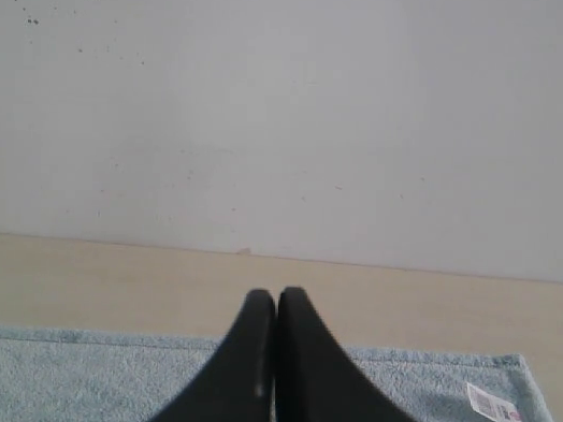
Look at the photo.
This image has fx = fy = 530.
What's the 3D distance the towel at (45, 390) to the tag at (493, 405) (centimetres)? About 38.2 centimetres, straight-line.
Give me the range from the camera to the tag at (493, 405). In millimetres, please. It's 445 millimetres away.
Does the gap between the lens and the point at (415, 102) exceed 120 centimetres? No
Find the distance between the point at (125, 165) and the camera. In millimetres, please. Depth: 728 millimetres.
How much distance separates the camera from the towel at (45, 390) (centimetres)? 48.0 centimetres, roughly.
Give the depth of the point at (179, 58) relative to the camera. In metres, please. It's roughly 0.652 metres from the lens.
